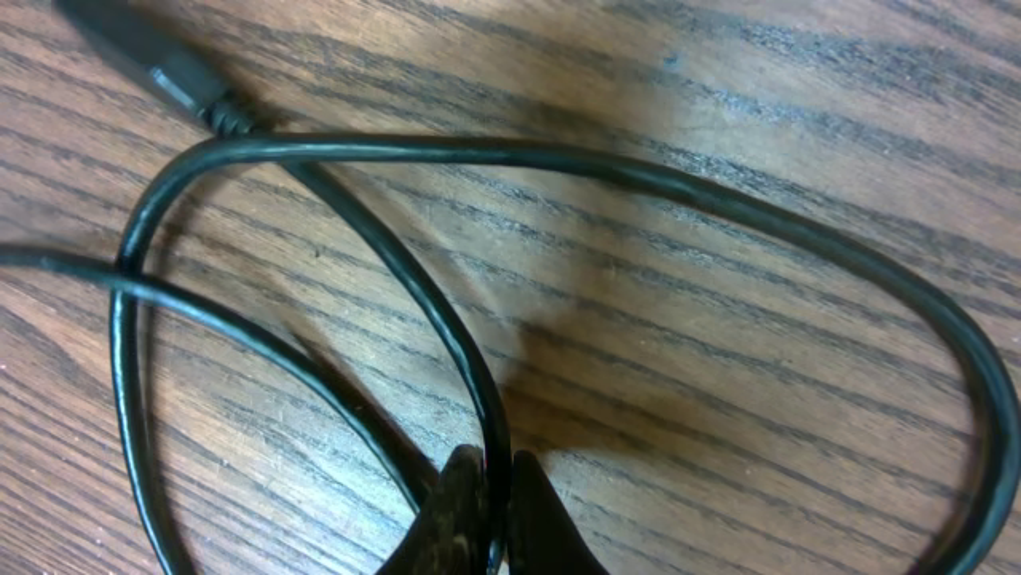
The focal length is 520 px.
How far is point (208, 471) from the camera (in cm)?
12.0
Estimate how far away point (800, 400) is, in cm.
9.7
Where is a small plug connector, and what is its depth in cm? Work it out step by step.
Location: (144, 53)
Opposite edges: (139, 84), (173, 36)
Size in pixels = √((173 - 139)² + (84 - 36)²) = 59 px
Real size ≈ 1.2 cm
Depth = focal length × real size / size in pixels = 520 × 1.2 / 59 = 10.6 cm
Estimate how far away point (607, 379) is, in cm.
10.1
